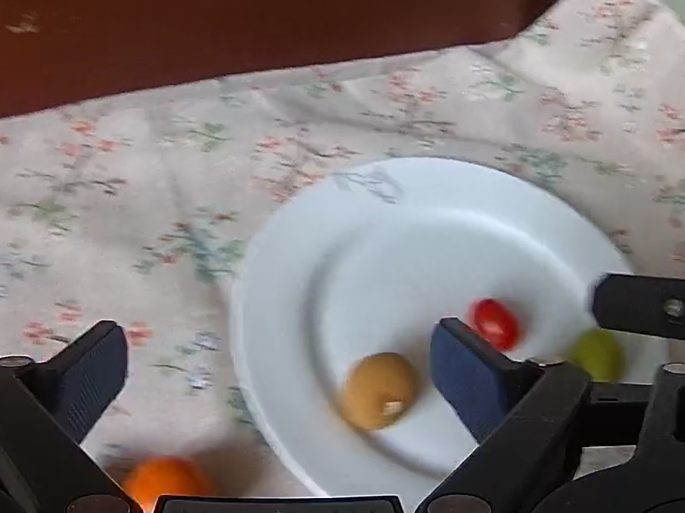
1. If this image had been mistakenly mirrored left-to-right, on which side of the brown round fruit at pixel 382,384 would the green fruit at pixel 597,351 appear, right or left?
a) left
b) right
a) left
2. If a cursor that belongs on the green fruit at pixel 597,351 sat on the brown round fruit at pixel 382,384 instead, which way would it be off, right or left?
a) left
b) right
a) left
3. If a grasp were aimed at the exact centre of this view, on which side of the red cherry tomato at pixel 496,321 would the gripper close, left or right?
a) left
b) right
a) left
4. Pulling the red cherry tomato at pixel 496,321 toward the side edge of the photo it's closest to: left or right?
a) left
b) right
b) right
